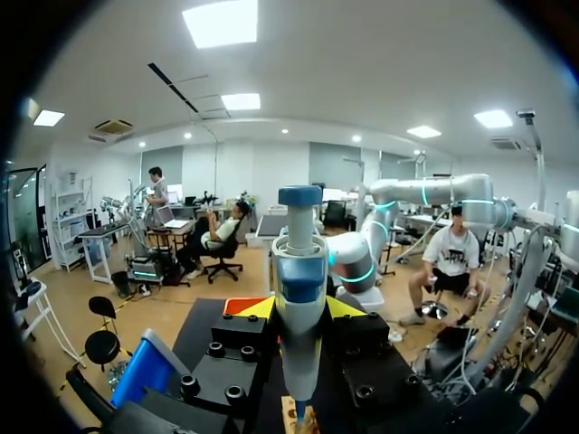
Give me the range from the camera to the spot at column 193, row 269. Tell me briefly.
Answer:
It's roughly 2.35 m from the lens.
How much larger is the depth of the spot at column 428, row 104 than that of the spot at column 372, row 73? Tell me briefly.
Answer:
Around 0.38 m deeper.
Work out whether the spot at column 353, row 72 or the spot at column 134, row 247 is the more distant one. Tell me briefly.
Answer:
The farther one is the spot at column 134, row 247.
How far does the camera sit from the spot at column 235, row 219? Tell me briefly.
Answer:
The depth is 2.29 m.
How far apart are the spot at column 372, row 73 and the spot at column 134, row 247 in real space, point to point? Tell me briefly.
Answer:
They're about 3.89 m apart.
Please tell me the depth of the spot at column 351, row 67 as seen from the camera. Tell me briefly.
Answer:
The camera is 1.55 m from the spot at column 351, row 67.
